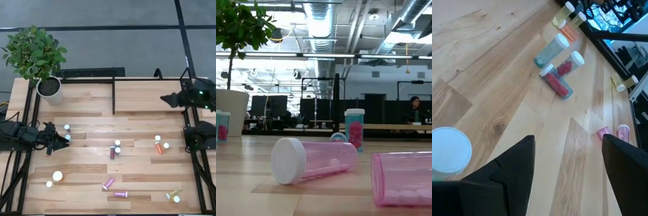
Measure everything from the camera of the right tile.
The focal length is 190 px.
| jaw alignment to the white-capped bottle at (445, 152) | 6.6 centimeters left / 0.0 centimeters down. |
